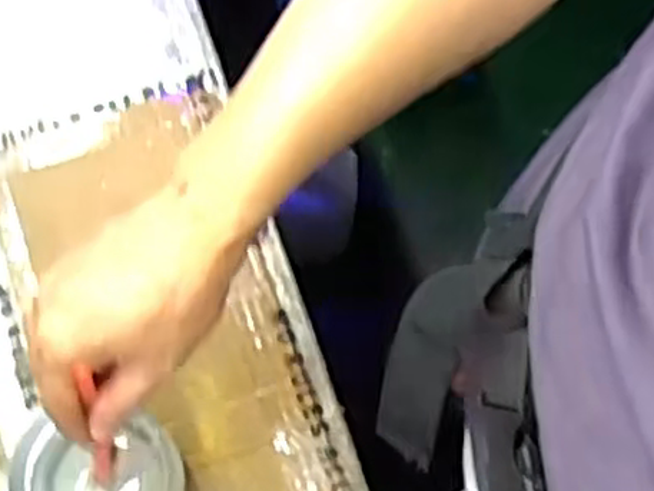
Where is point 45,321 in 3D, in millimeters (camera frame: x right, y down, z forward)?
(-125, 34, 427)

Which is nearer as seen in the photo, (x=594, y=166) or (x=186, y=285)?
(x=594, y=166)

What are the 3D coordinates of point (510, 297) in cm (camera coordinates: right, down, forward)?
(7.3, 2.0, 38.0)

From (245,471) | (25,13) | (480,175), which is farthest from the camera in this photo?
(480,175)

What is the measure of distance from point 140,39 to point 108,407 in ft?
1.138

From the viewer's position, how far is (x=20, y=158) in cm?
68.4

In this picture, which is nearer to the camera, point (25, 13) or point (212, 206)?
point (212, 206)

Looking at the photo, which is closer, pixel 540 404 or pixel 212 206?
pixel 540 404

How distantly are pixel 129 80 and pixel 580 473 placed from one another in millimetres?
480

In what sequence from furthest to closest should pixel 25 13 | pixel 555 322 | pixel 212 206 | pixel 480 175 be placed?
1. pixel 480 175
2. pixel 25 13
3. pixel 212 206
4. pixel 555 322

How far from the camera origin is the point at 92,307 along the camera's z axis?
41.8cm

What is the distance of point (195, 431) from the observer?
633mm

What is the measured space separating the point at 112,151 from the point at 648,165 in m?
0.438

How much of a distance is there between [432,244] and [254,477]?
805 mm

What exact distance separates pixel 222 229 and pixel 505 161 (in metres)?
0.987

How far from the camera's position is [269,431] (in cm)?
63.0

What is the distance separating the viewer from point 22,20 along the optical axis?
28.12 inches

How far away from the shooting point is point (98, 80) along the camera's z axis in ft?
2.304

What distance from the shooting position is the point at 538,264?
36.0 centimetres

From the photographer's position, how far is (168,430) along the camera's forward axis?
635 millimetres

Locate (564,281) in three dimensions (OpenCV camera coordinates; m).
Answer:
(0.085, 0.013, 0.340)

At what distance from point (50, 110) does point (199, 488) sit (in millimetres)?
290

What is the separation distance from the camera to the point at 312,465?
62.3cm
